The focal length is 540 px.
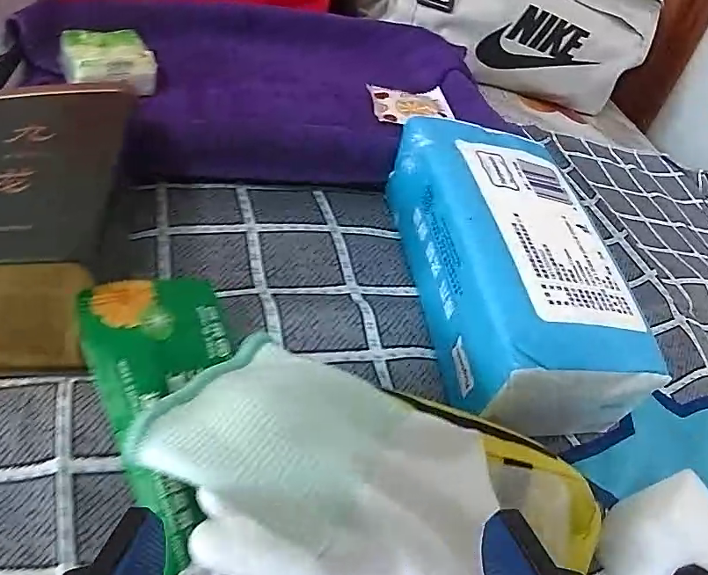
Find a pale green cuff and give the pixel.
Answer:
(333, 488)

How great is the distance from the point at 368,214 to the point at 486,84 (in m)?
0.286

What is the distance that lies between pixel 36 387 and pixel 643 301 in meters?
0.336

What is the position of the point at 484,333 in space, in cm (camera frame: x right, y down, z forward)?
(4.8, 1.6, 19.5)

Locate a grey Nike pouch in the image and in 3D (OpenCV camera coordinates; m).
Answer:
[509, 4], at (0.142, -0.263, 0.432)

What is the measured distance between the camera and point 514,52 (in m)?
0.462

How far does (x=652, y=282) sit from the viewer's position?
319 millimetres

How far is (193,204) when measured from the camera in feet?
0.863

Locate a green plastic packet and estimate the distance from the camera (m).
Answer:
(157, 365), 0.158 m

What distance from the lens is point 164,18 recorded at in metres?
0.375

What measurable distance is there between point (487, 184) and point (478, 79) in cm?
30.0

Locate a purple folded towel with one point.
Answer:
[263, 101]

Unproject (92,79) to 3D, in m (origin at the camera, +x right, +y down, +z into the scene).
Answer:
(-0.156, -0.135, 0.289)

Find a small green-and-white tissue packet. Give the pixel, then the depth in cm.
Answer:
(109,57), 29.8 cm

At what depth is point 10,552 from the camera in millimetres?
131

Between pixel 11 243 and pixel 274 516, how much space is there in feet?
0.375

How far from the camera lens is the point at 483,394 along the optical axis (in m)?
0.194

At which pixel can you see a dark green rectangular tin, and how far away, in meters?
[17, 224], 0.148 meters

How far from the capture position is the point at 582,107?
0.534m

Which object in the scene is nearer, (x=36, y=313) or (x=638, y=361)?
(x=36, y=313)

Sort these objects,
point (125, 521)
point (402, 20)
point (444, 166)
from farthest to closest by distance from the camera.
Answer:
point (402, 20) → point (444, 166) → point (125, 521)

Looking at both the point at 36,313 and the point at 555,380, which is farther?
the point at 555,380

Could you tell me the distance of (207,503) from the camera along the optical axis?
0.119 meters
